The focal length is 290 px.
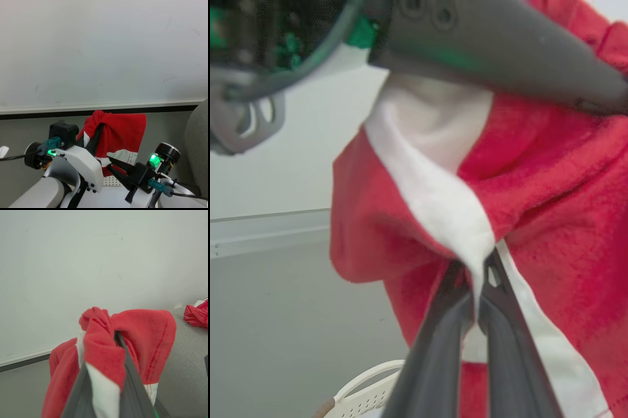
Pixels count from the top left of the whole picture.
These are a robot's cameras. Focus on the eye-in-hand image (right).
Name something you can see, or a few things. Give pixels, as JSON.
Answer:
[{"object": "basket", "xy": [359, 395]}]

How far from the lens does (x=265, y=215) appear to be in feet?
2.113

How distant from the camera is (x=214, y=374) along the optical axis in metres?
0.501

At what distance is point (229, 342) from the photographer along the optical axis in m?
0.540

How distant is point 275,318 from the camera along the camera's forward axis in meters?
0.555

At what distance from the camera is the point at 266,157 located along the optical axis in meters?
0.593

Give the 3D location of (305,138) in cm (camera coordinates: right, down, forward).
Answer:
(-21.1, -13.2, 59.8)

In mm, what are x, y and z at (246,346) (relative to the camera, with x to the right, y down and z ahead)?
(-292, 235, 523)

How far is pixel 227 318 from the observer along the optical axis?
22.34 inches

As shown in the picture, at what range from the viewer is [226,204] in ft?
2.003

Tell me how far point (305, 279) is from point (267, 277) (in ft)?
0.265

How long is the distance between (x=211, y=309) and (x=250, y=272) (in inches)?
3.50

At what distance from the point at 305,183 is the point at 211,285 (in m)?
0.258

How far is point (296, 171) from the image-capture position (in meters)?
0.618
